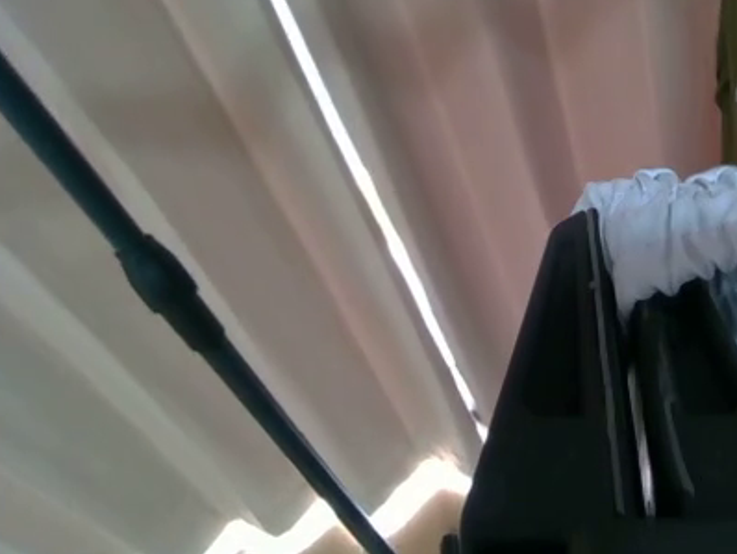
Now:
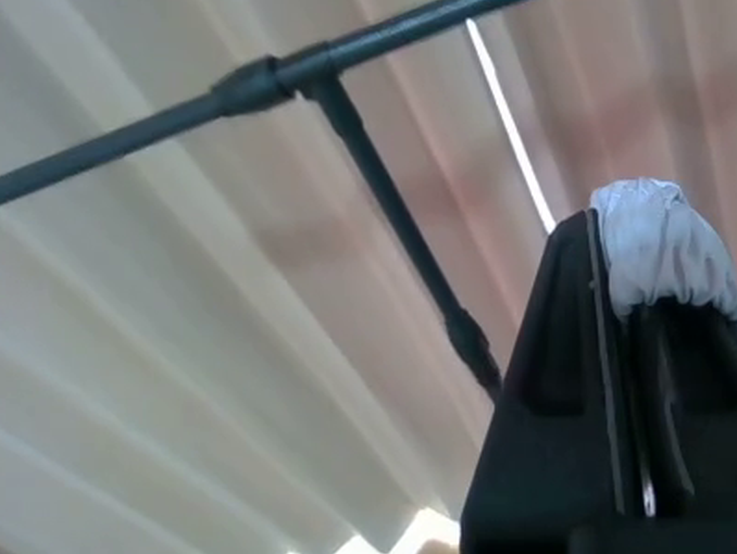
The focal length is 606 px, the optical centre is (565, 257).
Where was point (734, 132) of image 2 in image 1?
[581, 63]
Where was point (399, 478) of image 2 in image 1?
[189, 494]
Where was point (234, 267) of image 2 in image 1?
out of view
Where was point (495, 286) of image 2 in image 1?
[289, 245]
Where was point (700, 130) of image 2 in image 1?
[540, 56]
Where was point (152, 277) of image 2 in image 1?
out of view
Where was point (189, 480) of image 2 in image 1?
out of view
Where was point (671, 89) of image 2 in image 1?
out of view
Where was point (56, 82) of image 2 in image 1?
out of view
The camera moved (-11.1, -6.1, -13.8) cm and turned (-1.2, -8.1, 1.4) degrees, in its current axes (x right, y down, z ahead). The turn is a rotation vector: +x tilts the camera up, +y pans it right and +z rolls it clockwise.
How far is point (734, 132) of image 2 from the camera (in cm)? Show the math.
In image 1: (581, 63)
Lens distortion: small
Without the rotation = (581, 63) rotated by (1.2, 8.1, -1.4) degrees = (663, 45)
Shift in y = 45 − 132 = -87 px
Pixels from centre = 45 − 257 = -212 px
Depth = (focal length × move down − pixels from centre × move ahead) ÷ shift = (606 × (-6.1) − (-212) × (-13.8)) ÷ (-87) = (-3696.6 − 2925.6) ÷ (-87) = -6622.2 ÷ (-87) = 76.1 cm
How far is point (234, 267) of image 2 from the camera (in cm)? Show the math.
In image 1: out of view, so can't triangulate
Depth ≈ 77.7 cm
